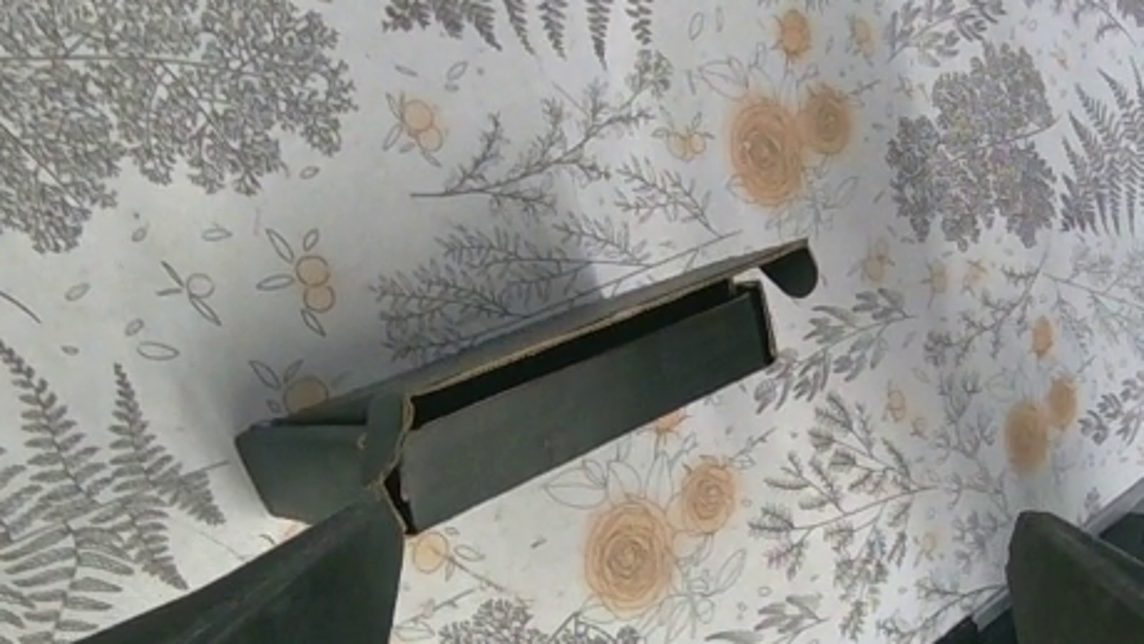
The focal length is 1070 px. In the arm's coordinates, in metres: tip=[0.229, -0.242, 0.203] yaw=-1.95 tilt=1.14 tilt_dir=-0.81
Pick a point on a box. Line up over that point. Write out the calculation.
Box: pixel (436, 438)
Spot straight below the gripper: (234, 508)
Gap right in the picture ≈ 0.018 m
Gap up in the picture ≈ 0.018 m
Picture right, in the arm's axes = (cos(yaw), sin(yaw)) = (cos(-1.95), sin(-1.95)) = (-0.370, -0.929)
Picture up, in the arm's axes = (-sin(yaw), cos(yaw)) = (0.929, -0.370)
Move = gap right * picture right + gap up * picture up = 0.018 * (-0.370, -0.929) + 0.018 * (0.929, -0.370) = (0.010, -0.023) m
Goal = tip + move = (0.229, -0.242) + (0.010, -0.023) = (0.239, -0.265) m
Length of the move = sqrt(0.010^2 + (-0.023)^2) = 0.025 m
Already lined up (within 0.02 m)? 0.025 >= 0.02, so no
